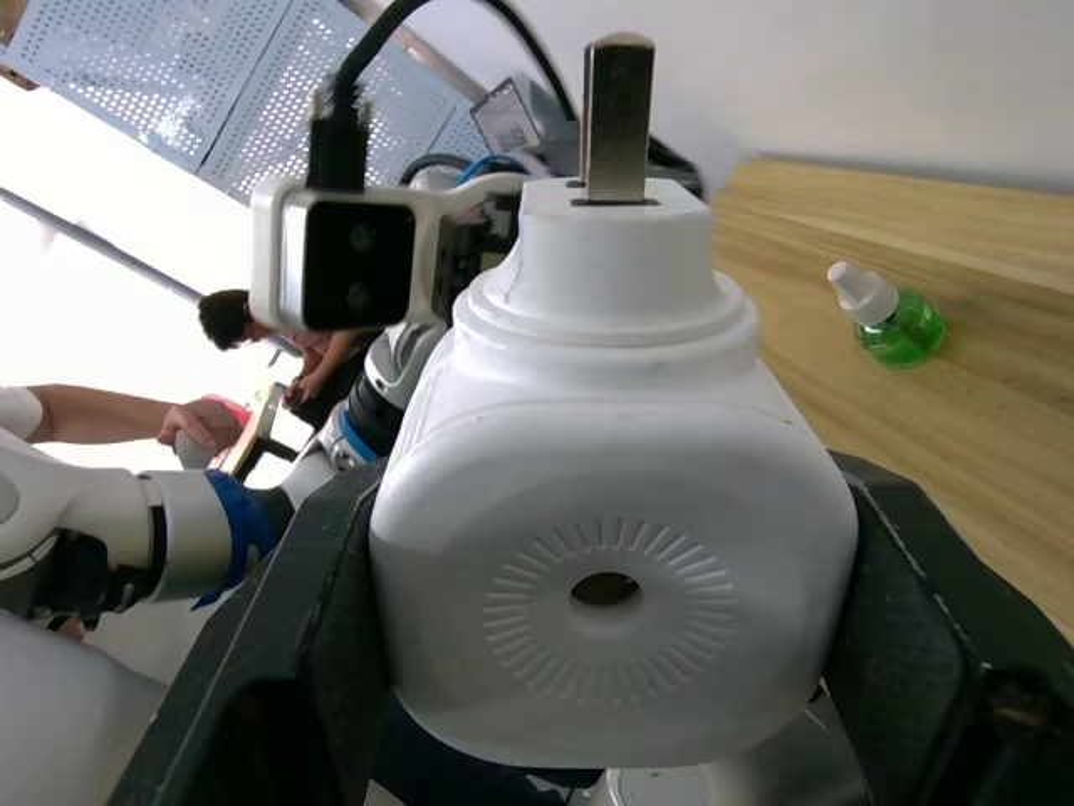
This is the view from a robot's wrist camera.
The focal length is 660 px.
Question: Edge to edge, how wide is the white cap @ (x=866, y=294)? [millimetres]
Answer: approximately 27mm

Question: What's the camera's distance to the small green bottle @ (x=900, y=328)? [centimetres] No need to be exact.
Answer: approximately 40cm

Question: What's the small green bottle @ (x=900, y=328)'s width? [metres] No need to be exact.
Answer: approximately 0.04m

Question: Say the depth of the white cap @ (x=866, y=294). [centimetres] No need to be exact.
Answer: approximately 38cm

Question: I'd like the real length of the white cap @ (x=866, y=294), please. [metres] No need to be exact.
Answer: approximately 0.05m

